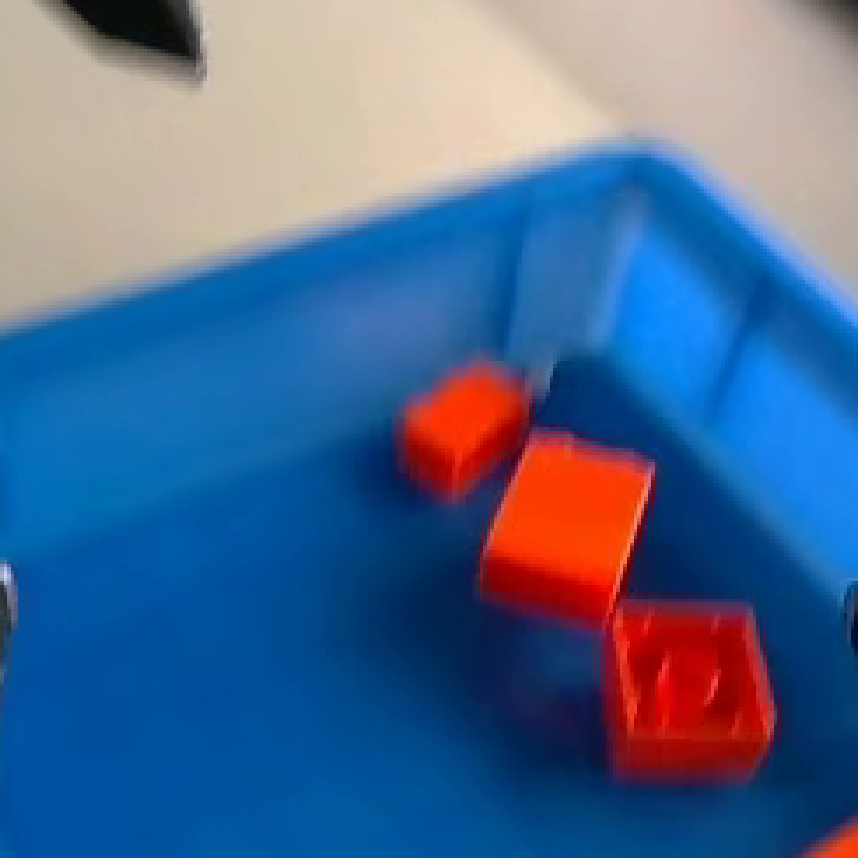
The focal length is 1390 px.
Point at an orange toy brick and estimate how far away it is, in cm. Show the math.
Pixel: (558, 548)
Endpoints: (498, 508), (632, 549)
Size in the image = √((632 - 498)² + (549 - 508)²) = 140 px
True size ≈ 3.0 cm
Depth = focal length × true size / size in the image = 1390 × 3.0 / 140 = 29.8 cm
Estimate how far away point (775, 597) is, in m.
0.316
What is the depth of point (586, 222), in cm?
32.4
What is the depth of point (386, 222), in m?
0.296
